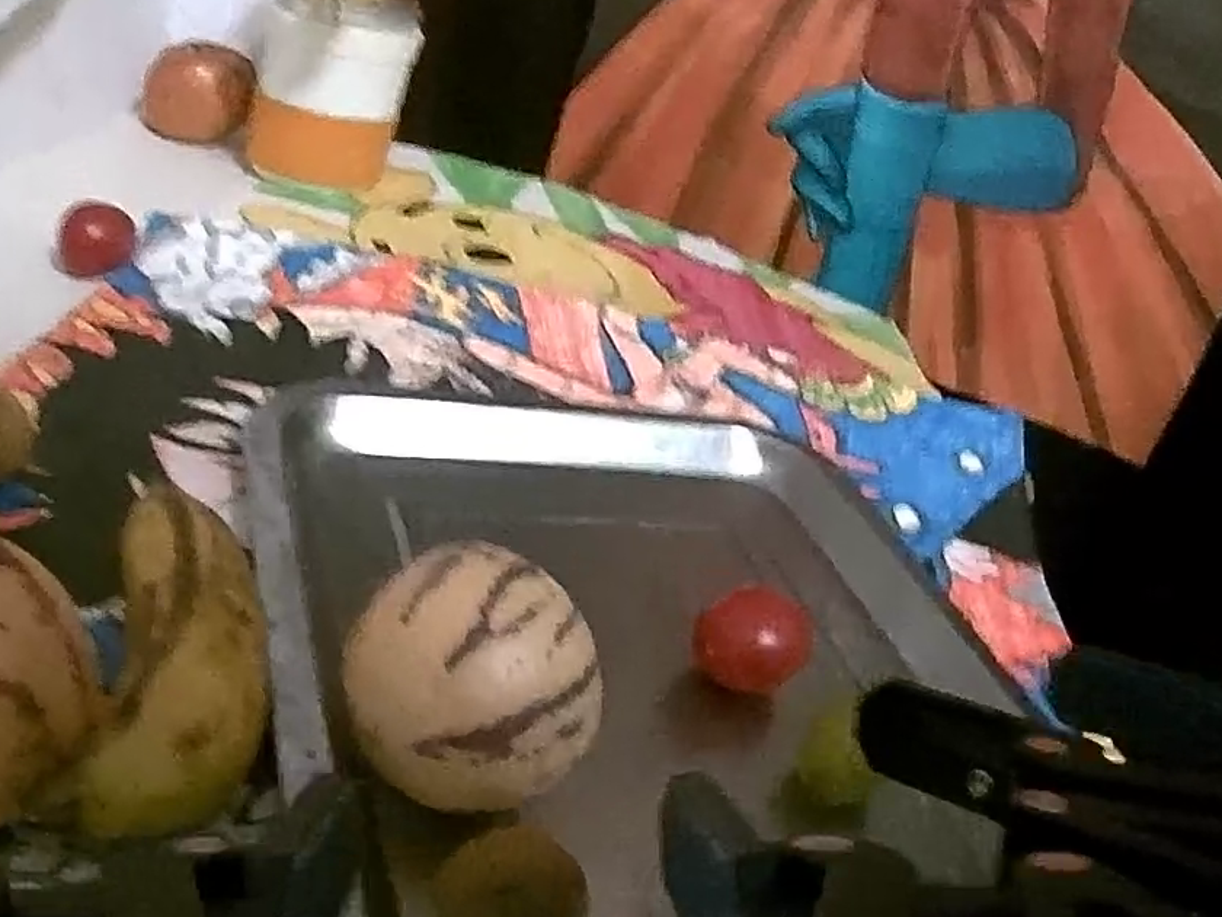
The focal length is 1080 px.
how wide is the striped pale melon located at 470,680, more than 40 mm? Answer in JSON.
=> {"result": true}
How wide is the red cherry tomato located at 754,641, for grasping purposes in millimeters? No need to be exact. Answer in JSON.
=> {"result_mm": 30}
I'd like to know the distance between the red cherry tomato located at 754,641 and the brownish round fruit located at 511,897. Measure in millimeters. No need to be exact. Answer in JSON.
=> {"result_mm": 112}
